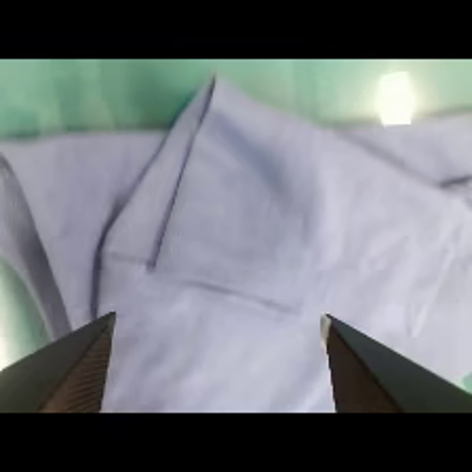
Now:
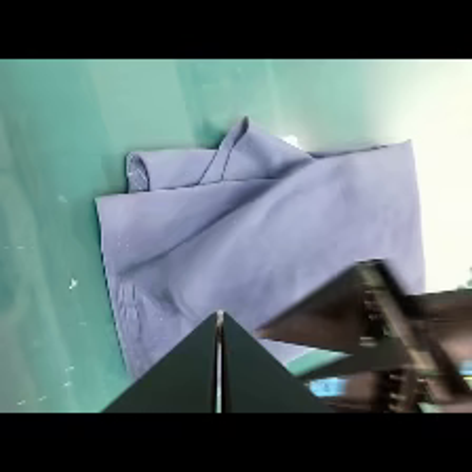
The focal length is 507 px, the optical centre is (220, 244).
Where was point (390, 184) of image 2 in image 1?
out of view
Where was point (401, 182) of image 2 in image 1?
out of view
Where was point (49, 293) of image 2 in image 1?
[12, 314]
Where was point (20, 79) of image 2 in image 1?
out of view
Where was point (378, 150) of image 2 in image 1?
out of view
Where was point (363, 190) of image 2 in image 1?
out of view
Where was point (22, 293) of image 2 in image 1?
out of view
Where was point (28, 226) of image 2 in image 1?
out of view
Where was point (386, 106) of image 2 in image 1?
out of view
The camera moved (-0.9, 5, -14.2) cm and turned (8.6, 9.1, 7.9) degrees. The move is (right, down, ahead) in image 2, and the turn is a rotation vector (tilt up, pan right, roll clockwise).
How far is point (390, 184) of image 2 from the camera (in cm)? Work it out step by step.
Match in image 1: out of view, so can't triangulate
Depth by eye ≈ 53.2 cm
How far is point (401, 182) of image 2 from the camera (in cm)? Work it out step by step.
Match in image 1: out of view, so can't triangulate
Depth by eye ≈ 54.1 cm
